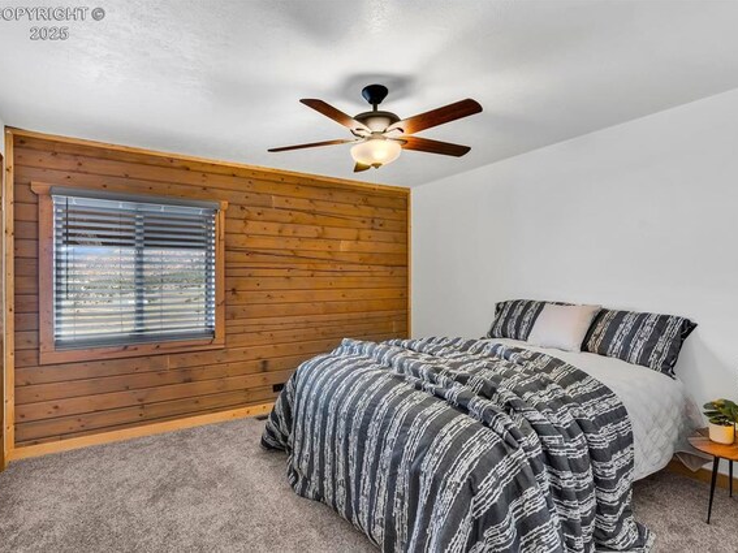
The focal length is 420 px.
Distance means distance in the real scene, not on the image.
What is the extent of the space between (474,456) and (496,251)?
2.89 metres

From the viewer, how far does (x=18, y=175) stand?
3.10 metres

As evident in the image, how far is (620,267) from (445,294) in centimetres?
187

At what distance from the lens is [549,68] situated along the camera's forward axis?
2323 millimetres

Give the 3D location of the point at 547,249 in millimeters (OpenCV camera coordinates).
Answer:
(1571, -241, 3760)

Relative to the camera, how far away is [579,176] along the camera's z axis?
3.53 metres

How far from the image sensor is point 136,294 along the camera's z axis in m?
3.53

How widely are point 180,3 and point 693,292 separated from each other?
338 centimetres

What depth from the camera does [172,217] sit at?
12.1 feet

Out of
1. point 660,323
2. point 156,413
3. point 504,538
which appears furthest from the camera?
point 156,413

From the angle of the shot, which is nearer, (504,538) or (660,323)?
(504,538)

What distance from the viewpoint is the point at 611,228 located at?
332 centimetres

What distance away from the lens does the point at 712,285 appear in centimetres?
278

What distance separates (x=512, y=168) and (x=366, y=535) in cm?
334

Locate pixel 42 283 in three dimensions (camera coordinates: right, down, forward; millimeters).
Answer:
(-2487, 50, 3139)

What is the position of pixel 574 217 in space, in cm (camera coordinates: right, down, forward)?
(171, -49, 356)

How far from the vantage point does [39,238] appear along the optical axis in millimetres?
3138

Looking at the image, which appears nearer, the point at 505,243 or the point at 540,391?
the point at 540,391

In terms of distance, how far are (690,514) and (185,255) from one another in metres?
3.98

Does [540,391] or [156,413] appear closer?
[540,391]

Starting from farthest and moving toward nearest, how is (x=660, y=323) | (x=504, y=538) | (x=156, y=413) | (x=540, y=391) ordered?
(x=156, y=413) → (x=660, y=323) → (x=540, y=391) → (x=504, y=538)

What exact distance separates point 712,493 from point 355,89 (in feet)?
9.69

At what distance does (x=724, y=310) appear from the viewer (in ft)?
8.94
